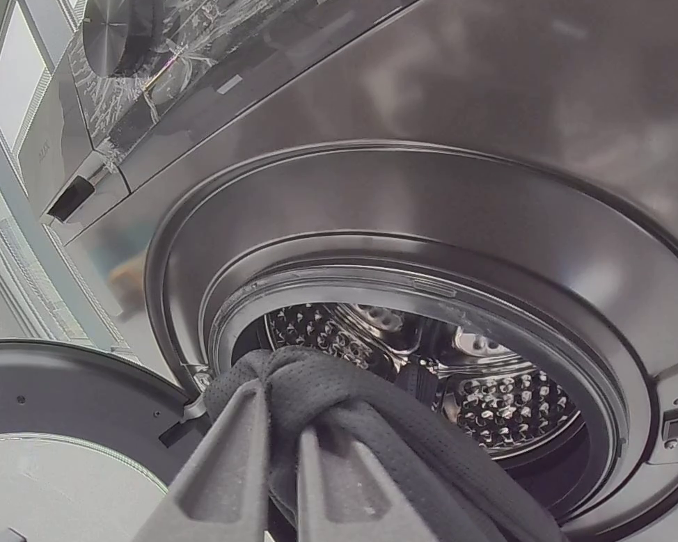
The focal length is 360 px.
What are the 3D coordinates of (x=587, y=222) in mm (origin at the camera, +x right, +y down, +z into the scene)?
(98, -15, 130)

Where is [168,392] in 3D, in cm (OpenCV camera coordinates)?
(-16.3, 12.8, 33.5)

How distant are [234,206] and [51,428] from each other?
0.281 meters

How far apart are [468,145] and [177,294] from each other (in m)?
0.245

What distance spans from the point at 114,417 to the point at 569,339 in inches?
14.01

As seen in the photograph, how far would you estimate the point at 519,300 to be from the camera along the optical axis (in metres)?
0.167

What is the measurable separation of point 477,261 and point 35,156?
38.1 centimetres

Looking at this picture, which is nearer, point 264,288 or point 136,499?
point 264,288

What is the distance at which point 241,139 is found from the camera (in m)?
0.160

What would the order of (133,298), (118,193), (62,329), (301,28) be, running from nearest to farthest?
(301,28)
(118,193)
(133,298)
(62,329)

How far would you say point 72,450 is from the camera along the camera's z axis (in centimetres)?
27.1

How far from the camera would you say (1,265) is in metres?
2.450

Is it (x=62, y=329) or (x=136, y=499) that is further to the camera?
(x=62, y=329)

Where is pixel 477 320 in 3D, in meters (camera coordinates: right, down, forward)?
(0.067, 0.025, 0.176)

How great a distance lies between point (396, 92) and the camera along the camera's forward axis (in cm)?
12.4

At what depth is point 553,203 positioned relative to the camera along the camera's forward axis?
131 mm

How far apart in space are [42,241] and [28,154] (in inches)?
90.94

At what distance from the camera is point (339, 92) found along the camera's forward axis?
130 mm

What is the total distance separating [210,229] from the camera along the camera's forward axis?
0.216 metres

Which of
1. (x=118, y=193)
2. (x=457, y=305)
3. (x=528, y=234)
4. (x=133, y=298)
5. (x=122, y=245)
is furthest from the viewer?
(x=133, y=298)

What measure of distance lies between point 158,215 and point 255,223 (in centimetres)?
7.7

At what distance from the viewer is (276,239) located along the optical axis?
0.204 m

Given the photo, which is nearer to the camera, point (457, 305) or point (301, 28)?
point (301, 28)
